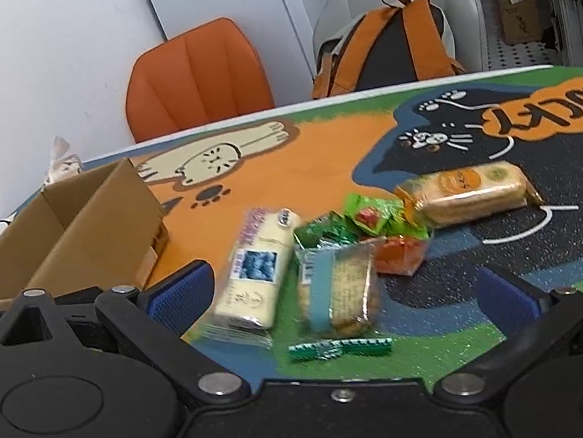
What gripper opening do I need for the orange-labelled cake pack at pixel (470, 190), in cm? No need to be exact. ~4 centimetres
Can you tell how far the small green candy is from the camera, in cm? No need to be exact. ~23 centimetres
The long cream pack at pixel (253, 268) and the small green candy at pixel (339, 349): distance, in cm? No need to be exact. ~9 centimetres
